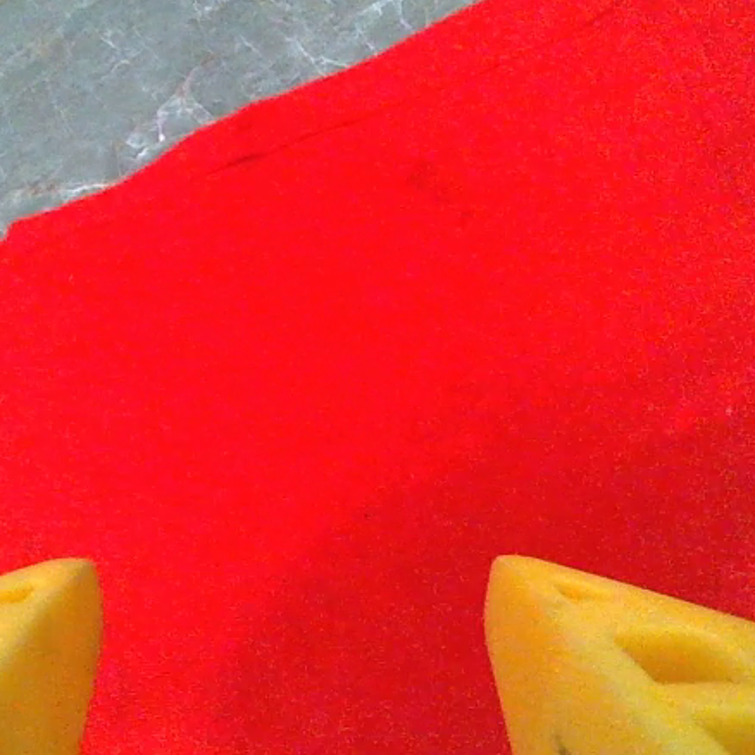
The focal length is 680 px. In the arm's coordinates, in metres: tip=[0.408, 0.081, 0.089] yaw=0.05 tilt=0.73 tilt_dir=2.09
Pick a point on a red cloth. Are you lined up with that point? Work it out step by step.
Red cloth: pixel (483, 297)
Going straight down, the gripper lands at: (401, 537)
Error right in the picture ≈ 0.021 m
Error up in the picture ≈ 0.055 m
Picture right, in the arm's axes = (cos(yaw), sin(yaw)) = (cos(0.05), sin(0.05)) = (0.999, 0.050)
Picture up, in the arm's axes = (-sin(yaw), cos(yaw)) = (-0.050, 0.999)
Move = error right × picture right + error up × picture up = 0.021 × (0.999, 0.050) + 0.055 × (-0.050, 0.999) = (0.018, 0.056) m
Target = tip + move = (0.408, 0.081) + (0.018, 0.056) = (0.426, 0.137) m
Length of the move = √(0.018² + 0.056²) = 0.059 m
Lined up (within 0.02 m)? 0.059 ≥ 0.02, so no
